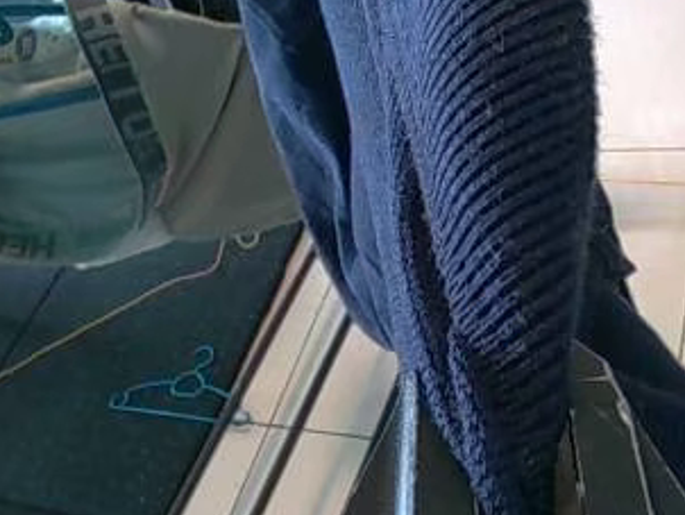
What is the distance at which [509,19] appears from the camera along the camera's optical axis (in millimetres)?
69

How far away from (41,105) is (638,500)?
0.633m

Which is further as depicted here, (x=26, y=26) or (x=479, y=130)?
(x=26, y=26)

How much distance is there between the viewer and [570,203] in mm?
70

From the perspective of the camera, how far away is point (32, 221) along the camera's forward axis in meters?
0.709

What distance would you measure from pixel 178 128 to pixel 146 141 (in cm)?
2.4

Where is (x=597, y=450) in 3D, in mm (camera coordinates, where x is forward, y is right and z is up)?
(73, 21, -16)

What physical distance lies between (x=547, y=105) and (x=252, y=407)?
1.368 meters

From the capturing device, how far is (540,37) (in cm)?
6.9

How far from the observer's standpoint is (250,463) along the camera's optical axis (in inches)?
52.63

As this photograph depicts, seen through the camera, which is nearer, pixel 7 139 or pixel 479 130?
pixel 479 130

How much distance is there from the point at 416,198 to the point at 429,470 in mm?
23

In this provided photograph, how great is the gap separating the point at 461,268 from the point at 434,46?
0.058ft

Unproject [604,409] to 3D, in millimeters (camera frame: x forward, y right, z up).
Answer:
(76, 22, -13)

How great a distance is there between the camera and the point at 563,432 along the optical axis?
7.4 centimetres

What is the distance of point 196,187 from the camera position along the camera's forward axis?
698 millimetres

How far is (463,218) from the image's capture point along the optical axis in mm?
72

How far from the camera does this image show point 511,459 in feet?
0.235

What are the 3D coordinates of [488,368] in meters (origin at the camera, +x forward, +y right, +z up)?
(0.073, 0.012, -0.009)

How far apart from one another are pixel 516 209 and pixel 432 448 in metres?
0.021
